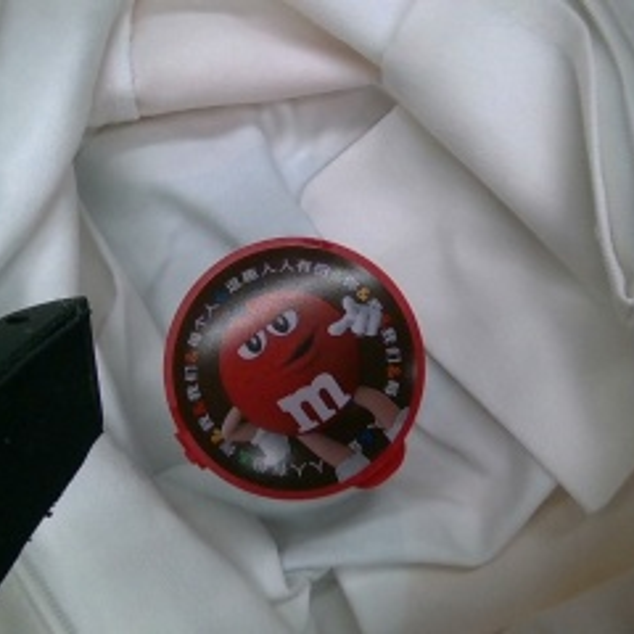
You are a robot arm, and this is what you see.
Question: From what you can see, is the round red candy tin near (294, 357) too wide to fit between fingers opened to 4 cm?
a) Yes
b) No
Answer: a) Yes

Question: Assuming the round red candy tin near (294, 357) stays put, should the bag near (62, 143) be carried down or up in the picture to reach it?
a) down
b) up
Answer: a) down

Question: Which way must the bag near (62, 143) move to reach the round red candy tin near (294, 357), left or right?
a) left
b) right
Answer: b) right

